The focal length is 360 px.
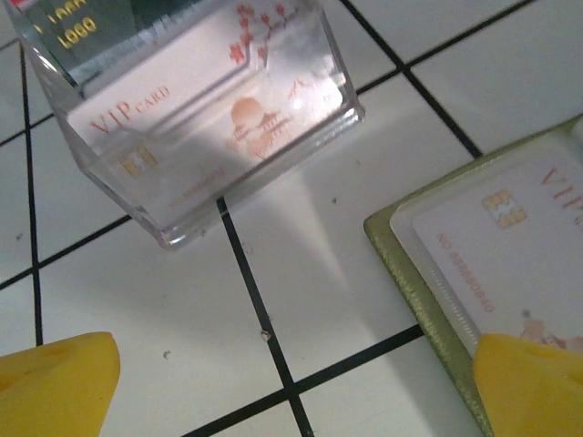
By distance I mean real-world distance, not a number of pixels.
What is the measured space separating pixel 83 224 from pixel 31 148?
0.254 ft

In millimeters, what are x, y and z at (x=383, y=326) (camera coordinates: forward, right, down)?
(122, 32, 36)

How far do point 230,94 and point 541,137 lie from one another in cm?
11.6

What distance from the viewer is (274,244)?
145 mm

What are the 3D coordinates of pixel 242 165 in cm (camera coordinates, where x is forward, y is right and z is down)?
(14.9, -1.9, -2.3)

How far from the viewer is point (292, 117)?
146mm

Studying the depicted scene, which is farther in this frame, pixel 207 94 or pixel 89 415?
pixel 207 94

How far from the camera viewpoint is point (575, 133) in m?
0.128

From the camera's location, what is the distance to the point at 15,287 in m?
0.175

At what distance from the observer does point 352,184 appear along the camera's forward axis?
14.5 centimetres

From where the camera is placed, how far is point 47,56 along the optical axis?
0.459 ft

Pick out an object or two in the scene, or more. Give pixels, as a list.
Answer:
- clear box (273,146)

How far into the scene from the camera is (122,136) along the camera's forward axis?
131 millimetres

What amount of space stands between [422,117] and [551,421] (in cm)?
11.4

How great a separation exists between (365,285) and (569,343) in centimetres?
6.1

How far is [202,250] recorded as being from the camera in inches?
6.03

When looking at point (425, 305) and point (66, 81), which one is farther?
point (66, 81)

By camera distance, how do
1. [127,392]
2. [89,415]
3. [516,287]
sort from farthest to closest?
[127,392], [516,287], [89,415]
